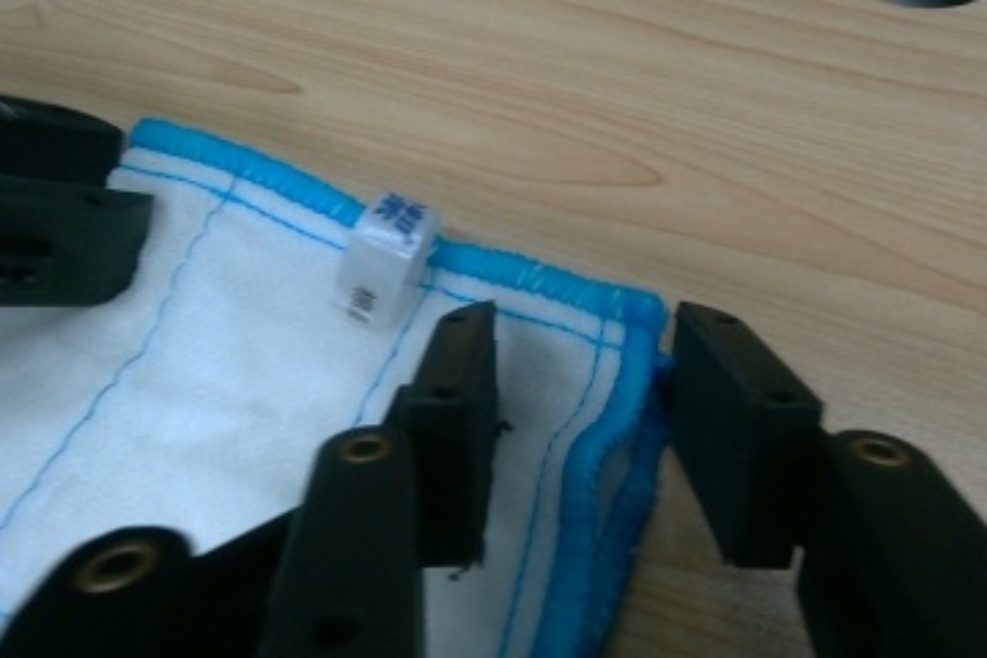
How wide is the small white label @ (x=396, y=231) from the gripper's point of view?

0.5in

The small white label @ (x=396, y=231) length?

0.8in

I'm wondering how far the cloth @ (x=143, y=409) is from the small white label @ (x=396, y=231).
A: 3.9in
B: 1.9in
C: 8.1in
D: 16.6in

B

